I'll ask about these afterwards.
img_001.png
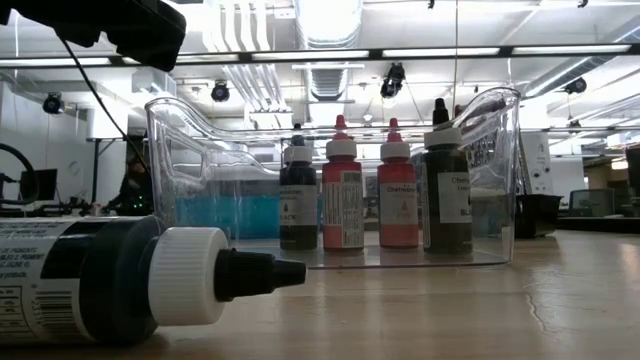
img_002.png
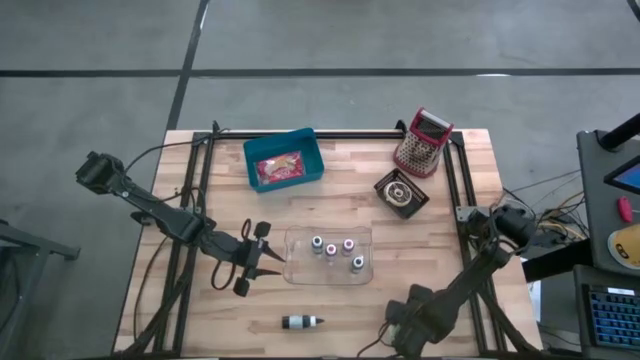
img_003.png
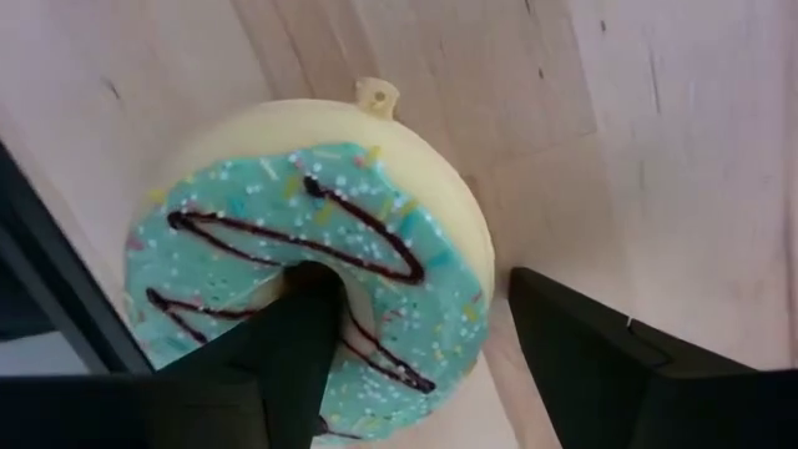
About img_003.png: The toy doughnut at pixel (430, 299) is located 34 mm from the end effector's fingertips.
